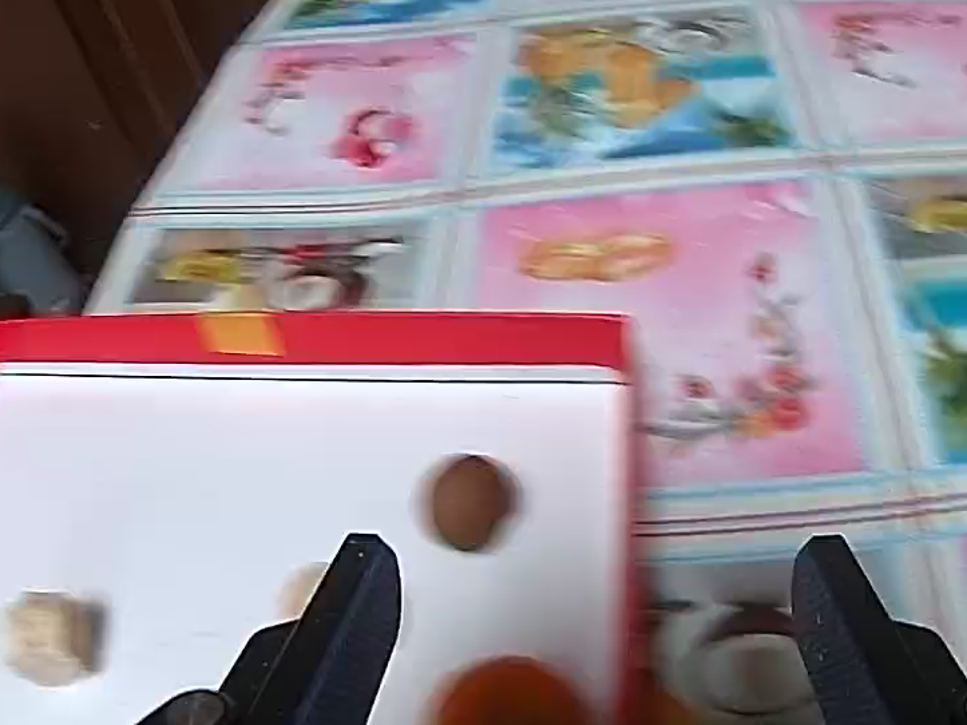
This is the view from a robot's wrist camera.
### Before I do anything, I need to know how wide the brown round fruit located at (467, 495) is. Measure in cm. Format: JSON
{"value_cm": 2.2}

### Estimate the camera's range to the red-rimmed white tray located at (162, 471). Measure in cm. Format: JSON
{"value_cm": 23.8}

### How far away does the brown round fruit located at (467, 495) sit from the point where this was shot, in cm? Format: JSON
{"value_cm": 20.7}

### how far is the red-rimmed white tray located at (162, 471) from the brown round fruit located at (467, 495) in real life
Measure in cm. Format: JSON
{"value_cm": 11.1}

